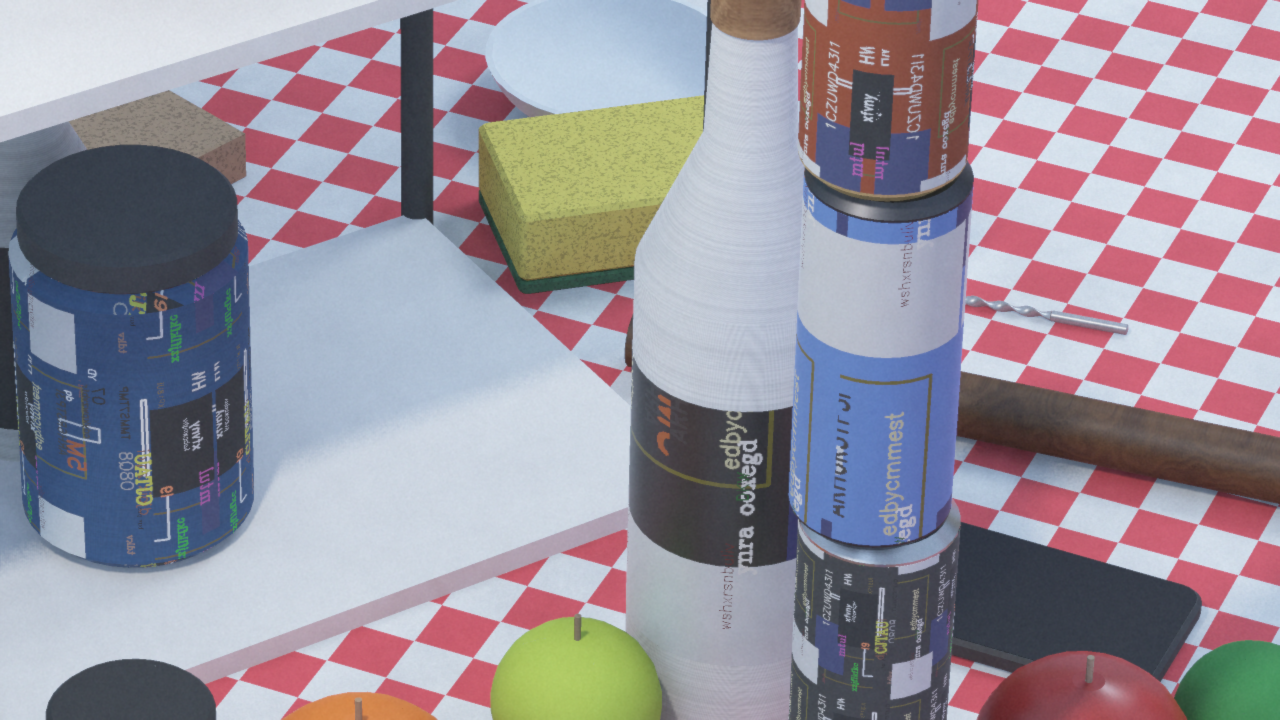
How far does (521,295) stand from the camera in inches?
83.52

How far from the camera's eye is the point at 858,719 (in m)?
1.74

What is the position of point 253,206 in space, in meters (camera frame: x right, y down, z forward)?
(-0.159, -0.063, 2.170)

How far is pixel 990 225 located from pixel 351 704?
0.48m

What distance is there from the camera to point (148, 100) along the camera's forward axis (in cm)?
219.3

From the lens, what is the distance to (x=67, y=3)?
178.8 cm

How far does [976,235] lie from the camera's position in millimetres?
2164

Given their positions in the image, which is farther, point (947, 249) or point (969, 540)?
point (969, 540)

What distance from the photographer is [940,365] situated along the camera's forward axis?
5.473ft

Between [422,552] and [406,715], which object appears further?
[422,552]

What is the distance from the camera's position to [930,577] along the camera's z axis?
1.72m

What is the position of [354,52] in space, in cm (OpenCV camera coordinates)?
(-12.3, -13.2, 227.1)

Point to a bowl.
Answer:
[598, 54]

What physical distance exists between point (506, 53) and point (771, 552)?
457mm

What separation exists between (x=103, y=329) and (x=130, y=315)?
0.039ft

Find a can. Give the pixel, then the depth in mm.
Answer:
[878,362], 1659 mm

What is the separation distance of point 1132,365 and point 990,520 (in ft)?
0.40

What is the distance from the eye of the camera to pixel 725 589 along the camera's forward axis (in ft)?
6.05

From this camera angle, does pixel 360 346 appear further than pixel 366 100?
No
